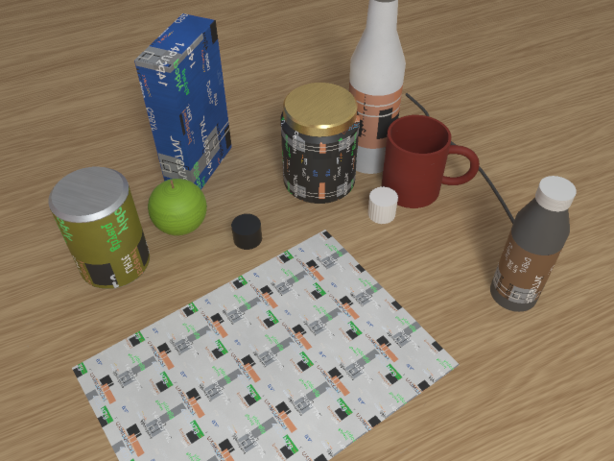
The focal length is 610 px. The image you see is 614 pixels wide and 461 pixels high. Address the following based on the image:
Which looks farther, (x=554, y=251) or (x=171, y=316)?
(x=171, y=316)

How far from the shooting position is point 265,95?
2.793 feet

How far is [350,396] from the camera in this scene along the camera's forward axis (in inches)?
21.56

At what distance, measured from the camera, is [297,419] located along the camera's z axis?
533 millimetres

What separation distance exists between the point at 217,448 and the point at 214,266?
19.9cm

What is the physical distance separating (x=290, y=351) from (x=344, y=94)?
11.08 inches

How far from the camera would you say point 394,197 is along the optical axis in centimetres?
67.6

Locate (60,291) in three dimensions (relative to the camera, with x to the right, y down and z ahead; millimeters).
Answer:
(-255, 63, 627)

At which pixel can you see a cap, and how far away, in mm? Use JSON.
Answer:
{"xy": [247, 231], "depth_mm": 649}

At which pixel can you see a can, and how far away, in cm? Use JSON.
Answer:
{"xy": [101, 227], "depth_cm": 55.8}

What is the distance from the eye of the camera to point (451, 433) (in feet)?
1.719

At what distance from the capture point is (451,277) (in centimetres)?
63.7

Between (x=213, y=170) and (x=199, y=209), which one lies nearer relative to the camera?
(x=199, y=209)

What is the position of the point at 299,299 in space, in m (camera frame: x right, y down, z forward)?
(-0.007, 0.070, 0.619)

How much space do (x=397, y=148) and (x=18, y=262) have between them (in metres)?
0.427

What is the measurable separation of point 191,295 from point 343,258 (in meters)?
0.166

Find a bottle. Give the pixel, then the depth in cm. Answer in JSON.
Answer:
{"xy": [533, 246], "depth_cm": 53.6}

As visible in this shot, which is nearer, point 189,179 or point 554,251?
point 554,251

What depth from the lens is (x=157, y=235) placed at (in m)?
0.678

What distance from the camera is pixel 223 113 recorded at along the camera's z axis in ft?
2.378
